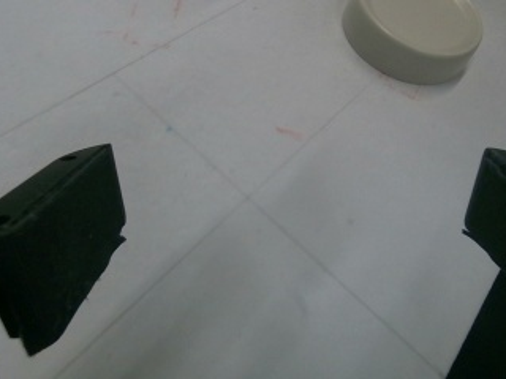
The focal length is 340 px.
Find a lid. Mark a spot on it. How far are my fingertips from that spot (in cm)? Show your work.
Where the fingertips would meet: pixel (288, 174), depth ≈ 10.8 cm
Lid: pixel (413, 37), depth ≈ 19.2 cm
Ahead = object depth - fingertip depth = 19.2 - 10.8 = 8.4 cm
Right of the fingertips ≈ 7.4 cm
Down from the fingertips ≈ -8.1 cm
Total distance = sqrt(ahead^2 + right^2 + down^2) = sqrt(8.4^2 + 7.4^2 + (-8.1)^2) = 13.8 cm
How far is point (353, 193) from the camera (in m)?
0.164
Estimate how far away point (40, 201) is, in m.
0.061
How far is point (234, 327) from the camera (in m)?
0.129
